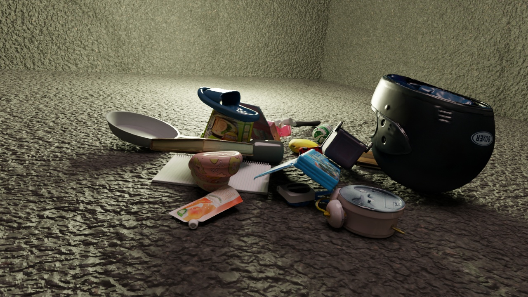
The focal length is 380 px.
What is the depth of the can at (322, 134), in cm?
128.5
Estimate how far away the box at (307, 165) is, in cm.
83.7
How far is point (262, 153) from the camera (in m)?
0.964
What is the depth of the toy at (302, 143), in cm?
111.9
